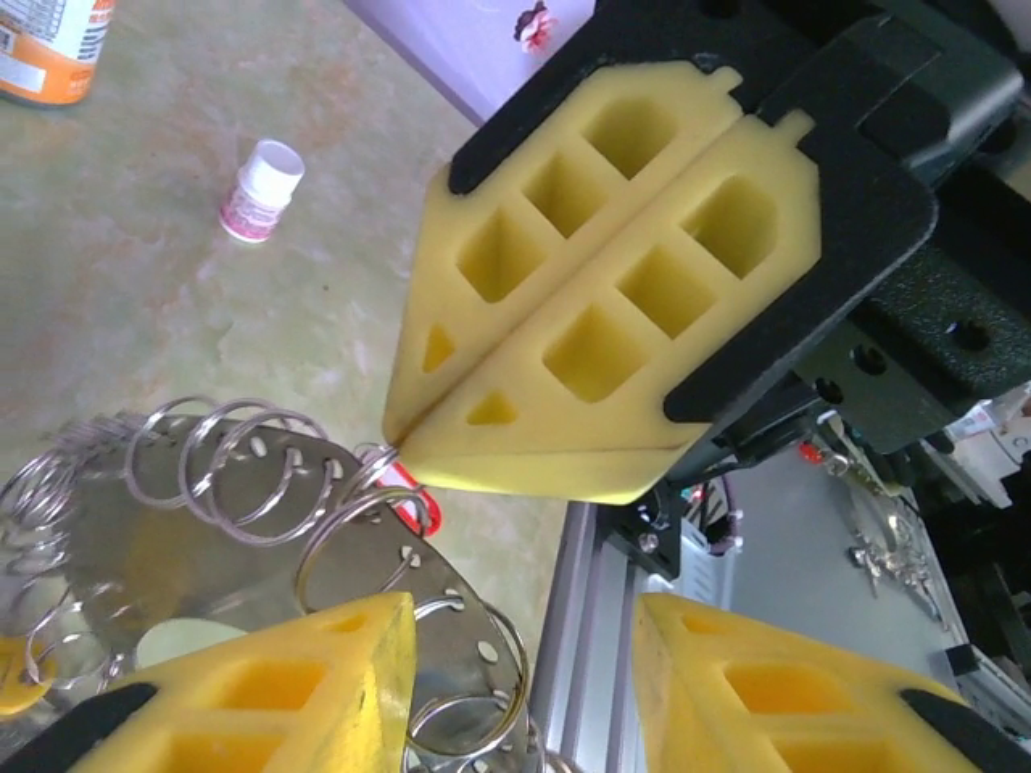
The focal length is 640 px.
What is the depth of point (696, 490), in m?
0.52
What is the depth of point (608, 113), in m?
0.09
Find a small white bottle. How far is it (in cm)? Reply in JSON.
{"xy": [261, 192], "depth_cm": 32.4}
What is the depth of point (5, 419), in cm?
22.3
